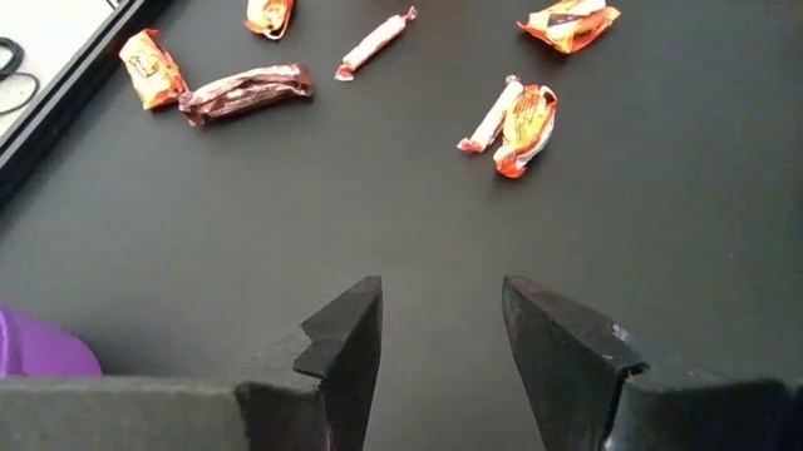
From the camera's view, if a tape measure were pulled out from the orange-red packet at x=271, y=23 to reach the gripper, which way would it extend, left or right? right
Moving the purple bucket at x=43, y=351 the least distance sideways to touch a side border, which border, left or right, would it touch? left
